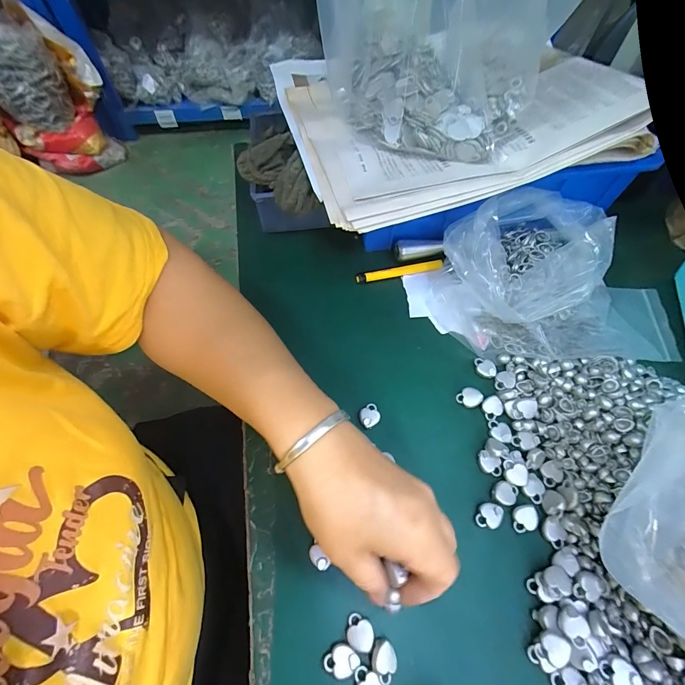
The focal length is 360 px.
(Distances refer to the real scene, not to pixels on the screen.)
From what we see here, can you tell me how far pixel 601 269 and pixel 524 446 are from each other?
0.538 ft

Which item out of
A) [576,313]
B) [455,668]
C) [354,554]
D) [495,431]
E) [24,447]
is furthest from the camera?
[576,313]

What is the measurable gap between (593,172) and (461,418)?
25.3 cm

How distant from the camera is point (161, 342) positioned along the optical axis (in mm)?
249

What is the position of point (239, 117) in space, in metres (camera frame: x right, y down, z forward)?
(-0.543, -1.185, 1.887)

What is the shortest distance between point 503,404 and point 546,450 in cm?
4.6

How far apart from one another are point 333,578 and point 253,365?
153 mm

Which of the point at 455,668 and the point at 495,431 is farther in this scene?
the point at 495,431

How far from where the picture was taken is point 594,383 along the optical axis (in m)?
0.30

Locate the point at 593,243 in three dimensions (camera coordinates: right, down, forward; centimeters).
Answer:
(21.6, -8.5, 30.8)

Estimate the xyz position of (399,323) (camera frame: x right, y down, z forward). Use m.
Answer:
(0.054, -0.018, 0.340)

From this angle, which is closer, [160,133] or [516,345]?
[516,345]

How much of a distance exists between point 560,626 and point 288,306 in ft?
1.01

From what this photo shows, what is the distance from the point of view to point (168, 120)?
6.840ft

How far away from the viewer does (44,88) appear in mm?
1855

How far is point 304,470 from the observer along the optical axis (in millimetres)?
200

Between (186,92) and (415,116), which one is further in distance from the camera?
(186,92)

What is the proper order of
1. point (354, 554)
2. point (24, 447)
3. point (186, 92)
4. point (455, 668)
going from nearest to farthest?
point (24, 447), point (354, 554), point (455, 668), point (186, 92)

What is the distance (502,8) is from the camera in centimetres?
27.6

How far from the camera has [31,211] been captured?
0.576 ft

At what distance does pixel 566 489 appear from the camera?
10.44 inches

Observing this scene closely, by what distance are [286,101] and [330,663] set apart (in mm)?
452

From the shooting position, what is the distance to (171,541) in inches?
9.78
